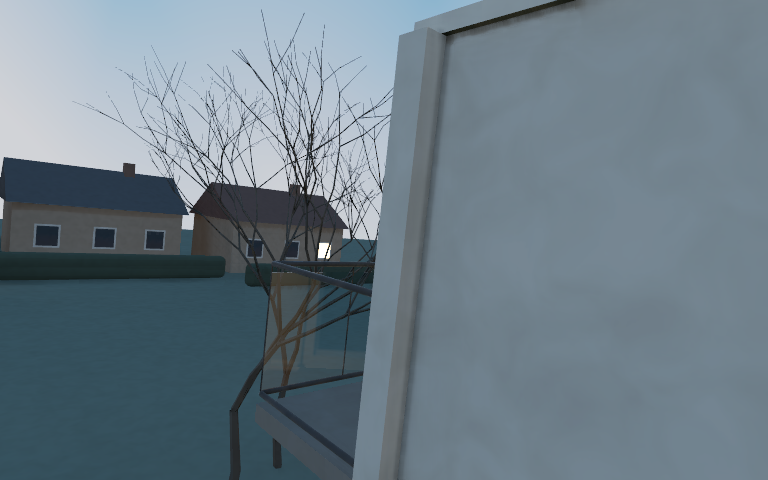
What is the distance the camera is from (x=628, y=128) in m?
1.688

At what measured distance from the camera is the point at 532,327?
1.935 metres

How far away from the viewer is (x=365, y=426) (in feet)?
8.110

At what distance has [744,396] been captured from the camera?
1.408 metres

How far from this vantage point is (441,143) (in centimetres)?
234.7

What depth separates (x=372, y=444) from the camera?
2.425m

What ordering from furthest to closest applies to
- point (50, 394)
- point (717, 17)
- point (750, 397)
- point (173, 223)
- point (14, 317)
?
point (173, 223) → point (14, 317) → point (50, 394) → point (717, 17) → point (750, 397)

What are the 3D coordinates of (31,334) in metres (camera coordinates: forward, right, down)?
(14.293, -10.807, 2.897)

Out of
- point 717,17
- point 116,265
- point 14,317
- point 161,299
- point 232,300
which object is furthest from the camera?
point 116,265

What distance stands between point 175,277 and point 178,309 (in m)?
7.510

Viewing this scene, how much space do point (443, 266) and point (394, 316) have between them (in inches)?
13.88

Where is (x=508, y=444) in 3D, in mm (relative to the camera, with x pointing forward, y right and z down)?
(1994, 533, 875)

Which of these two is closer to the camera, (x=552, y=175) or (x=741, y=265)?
(x=741, y=265)

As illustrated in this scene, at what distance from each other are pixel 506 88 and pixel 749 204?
1037mm

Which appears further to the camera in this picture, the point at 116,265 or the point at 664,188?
the point at 116,265

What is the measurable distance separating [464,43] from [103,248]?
3078.1cm

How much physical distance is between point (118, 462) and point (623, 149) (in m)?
9.464

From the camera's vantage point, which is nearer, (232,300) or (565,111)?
(565,111)

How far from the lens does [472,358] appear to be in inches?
84.70

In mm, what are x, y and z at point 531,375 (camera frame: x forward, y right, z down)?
(1929, 610, 561)

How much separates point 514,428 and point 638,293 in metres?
0.777

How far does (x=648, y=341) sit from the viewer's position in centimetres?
160.9

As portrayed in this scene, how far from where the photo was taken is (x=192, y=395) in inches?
439.78
